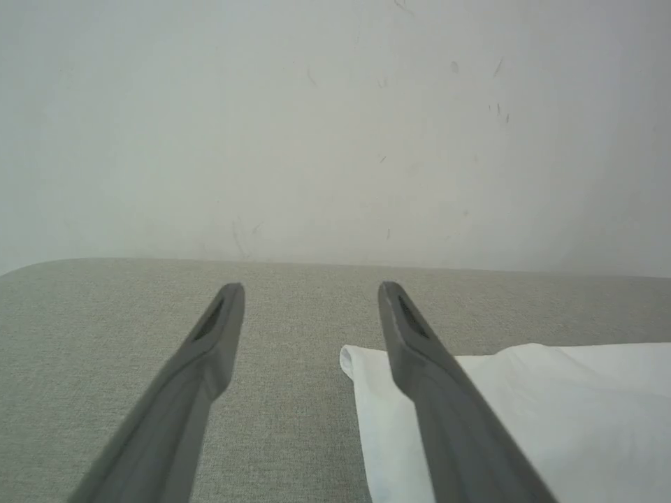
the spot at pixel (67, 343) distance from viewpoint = 290 mm
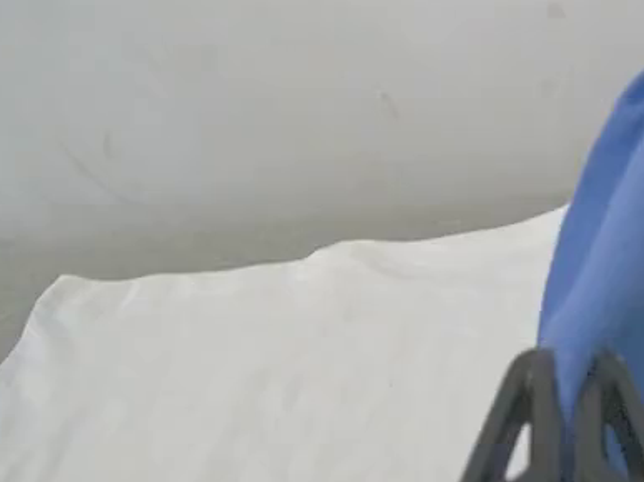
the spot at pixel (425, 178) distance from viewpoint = 594 mm
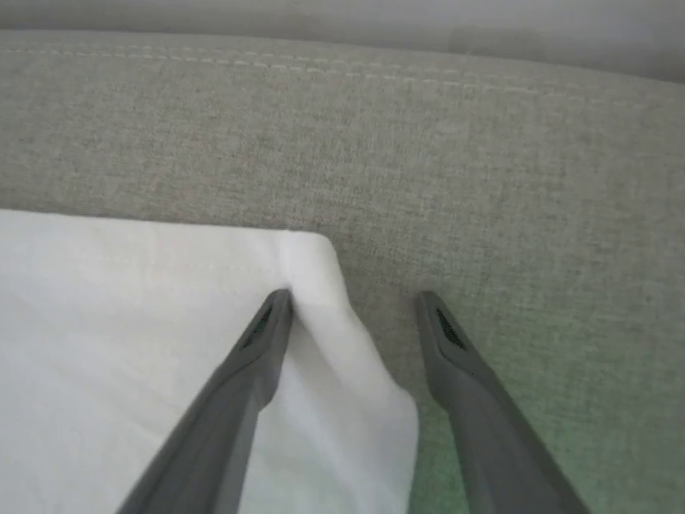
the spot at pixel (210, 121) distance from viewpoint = 146 mm
